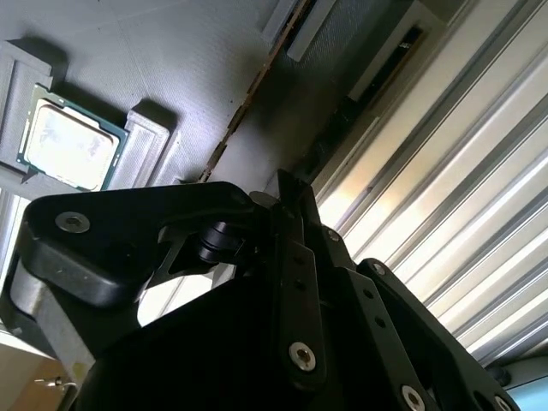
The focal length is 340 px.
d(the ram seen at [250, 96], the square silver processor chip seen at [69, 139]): 7 cm.
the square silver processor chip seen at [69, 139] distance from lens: 13 cm.
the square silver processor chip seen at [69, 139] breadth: 4 cm.
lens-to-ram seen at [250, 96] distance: 14 cm.
